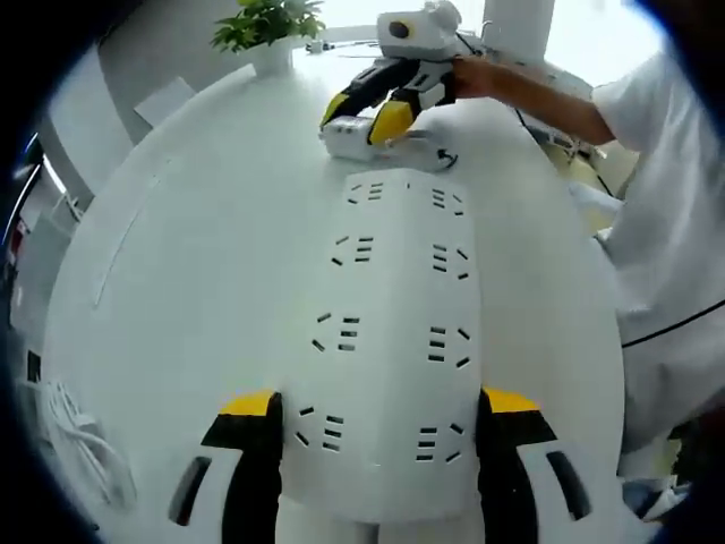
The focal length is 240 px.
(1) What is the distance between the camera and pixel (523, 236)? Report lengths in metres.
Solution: 0.165 metres
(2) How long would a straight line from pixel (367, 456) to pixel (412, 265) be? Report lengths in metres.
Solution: 0.090 metres
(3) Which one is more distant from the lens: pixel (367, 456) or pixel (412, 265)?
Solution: pixel (412, 265)
